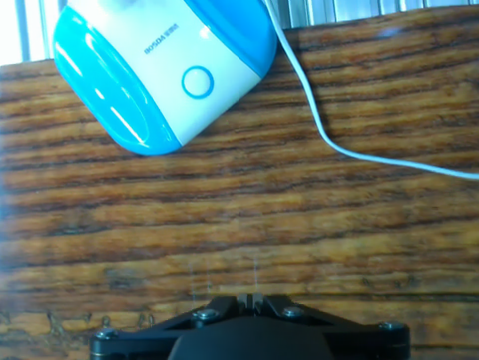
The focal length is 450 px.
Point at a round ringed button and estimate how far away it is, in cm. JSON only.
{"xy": [197, 81], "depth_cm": 36.8}
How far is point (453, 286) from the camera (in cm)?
38.4
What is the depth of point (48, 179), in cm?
40.6
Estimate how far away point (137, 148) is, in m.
0.384
